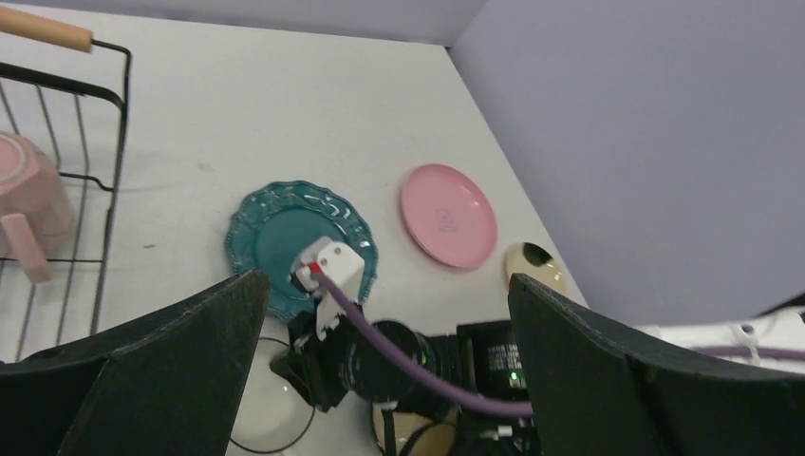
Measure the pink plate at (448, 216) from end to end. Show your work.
Actual size ≈ 19.6 cm
Opposite edges: (409, 177), (488, 256)
Size in the image = √((488 − 409)² + (256 − 177)²) = 112 px
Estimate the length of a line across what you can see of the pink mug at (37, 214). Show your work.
Actual size ≈ 11.9 cm
Opposite edges: (37, 148), (37, 282)
Size in the image = 282 − 148 = 134 px
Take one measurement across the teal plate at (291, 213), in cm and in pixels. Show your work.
Actual size ≈ 20.0 cm
Opposite edges: (230, 264), (369, 229)
Size in the image = √((369 − 230)² + (264 − 229)²) = 143 px
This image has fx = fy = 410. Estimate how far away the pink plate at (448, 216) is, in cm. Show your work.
Distance from the camera = focal length × actual size ÷ size in the image = 410 × 19.6 ÷ 112 = 71.8 cm
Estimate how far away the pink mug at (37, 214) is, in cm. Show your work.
Distance from the camera = focal length × actual size ÷ size in the image = 410 × 11.9 ÷ 134 = 36.4 cm
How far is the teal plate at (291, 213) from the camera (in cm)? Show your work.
Distance from the camera = focal length × actual size ÷ size in the image = 410 × 20.0 ÷ 143 = 57.3 cm
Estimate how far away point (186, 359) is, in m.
0.094
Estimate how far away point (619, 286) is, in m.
0.829
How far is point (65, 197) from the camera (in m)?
0.382
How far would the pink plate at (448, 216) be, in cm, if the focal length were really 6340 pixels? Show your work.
Distance from the camera = focal length × actual size ÷ size in the image = 6340 × 19.6 ÷ 112 = 1109.5 cm
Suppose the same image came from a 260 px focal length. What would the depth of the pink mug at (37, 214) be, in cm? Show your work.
Distance from the camera = focal length × actual size ÷ size in the image = 260 × 11.9 ÷ 134 = 23.1 cm
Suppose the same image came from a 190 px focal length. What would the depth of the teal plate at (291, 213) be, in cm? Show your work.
Distance from the camera = focal length × actual size ÷ size in the image = 190 × 20.0 ÷ 143 = 26.6 cm
